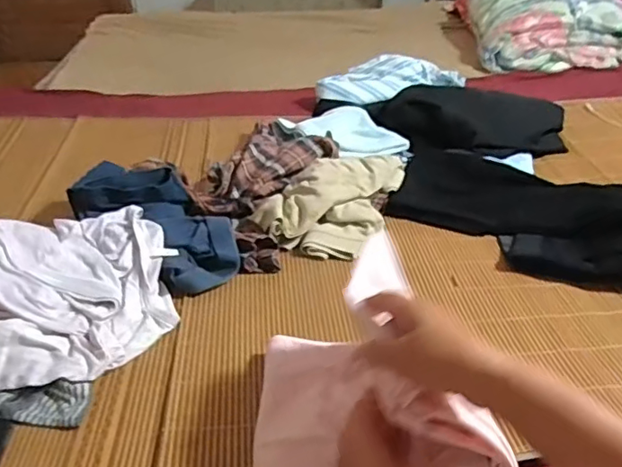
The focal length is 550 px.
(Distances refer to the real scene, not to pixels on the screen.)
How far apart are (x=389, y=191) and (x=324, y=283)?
0.270m

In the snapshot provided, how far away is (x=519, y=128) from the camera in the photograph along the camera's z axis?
1131 millimetres

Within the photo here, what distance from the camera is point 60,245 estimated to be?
793mm

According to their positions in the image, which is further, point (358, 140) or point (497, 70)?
point (497, 70)

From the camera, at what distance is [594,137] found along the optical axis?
1.174m

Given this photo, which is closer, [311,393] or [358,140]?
[311,393]

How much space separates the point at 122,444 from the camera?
21.58 inches

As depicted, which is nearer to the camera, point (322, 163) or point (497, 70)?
point (322, 163)

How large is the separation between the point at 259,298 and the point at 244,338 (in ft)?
0.301

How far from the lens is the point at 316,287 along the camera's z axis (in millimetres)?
797

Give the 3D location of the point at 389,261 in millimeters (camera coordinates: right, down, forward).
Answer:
(84, 30, 584)

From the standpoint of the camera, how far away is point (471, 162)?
104.3 centimetres

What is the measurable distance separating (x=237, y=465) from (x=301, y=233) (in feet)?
1.351

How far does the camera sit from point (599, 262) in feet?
2.598

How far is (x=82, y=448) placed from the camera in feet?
1.787

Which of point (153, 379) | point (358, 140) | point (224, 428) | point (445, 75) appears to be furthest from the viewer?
point (445, 75)

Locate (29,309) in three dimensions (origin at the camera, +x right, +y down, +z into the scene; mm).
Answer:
(-340, 93, 679)

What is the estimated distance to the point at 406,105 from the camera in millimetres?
1146

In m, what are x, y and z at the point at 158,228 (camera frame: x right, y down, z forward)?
(-0.222, -0.006, 0.827)

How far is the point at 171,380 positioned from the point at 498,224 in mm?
579

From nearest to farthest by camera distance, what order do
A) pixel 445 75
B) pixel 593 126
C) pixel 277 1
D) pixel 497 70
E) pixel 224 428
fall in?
1. pixel 224 428
2. pixel 593 126
3. pixel 445 75
4. pixel 497 70
5. pixel 277 1

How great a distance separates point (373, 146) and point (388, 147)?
3.1 centimetres

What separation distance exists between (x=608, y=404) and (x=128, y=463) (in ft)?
1.677
